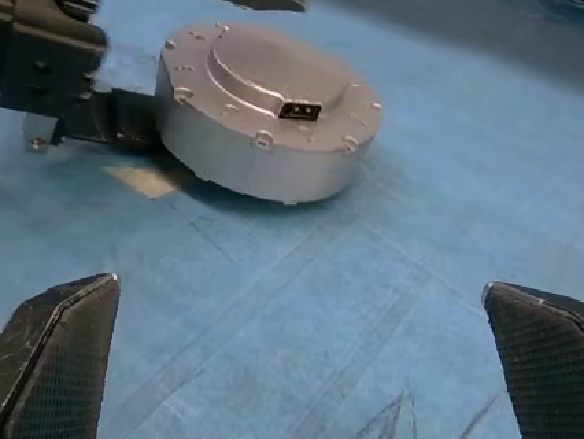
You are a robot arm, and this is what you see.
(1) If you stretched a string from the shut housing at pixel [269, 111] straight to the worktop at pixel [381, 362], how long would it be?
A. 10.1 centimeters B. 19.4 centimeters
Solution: A
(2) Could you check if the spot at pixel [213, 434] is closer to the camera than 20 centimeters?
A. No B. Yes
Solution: B
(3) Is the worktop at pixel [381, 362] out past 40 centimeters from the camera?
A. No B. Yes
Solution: A
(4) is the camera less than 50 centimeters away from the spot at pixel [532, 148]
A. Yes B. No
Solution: A
